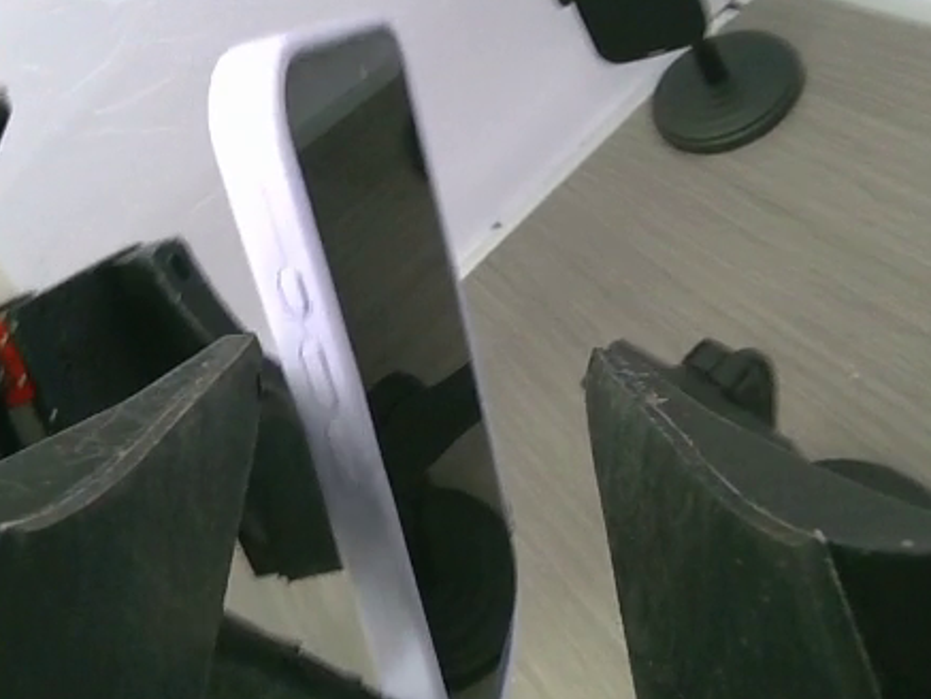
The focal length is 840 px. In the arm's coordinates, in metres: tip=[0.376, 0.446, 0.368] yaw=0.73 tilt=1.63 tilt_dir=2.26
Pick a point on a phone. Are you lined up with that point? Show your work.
Phone: pixel (358, 395)
Going straight down, the gripper lands at: (420, 366)
Gap right in the image ≈ -0.004 m
Gap up in the image ≈ -0.013 m
Image right, in the arm's axes = (cos(yaw), sin(yaw)) = (cos(0.73), sin(0.73)) = (0.745, 0.667)
Image up, in the arm's axes = (-sin(yaw), cos(yaw)) = (-0.667, 0.745)
Move = gap right · image right + gap up · image up = -0.004 · (0.745, 0.667) + (-0.013) · (-0.667, 0.745) = (0.006, -0.012) m
Target = tip + move = (0.376, 0.446) + (0.006, -0.012) = (0.382, 0.434) m
Length of the move = √(0.006² + (-0.012)²) = 0.013 m
Lined up (within 0.02 m)? 0.013 < 0.02, so yes
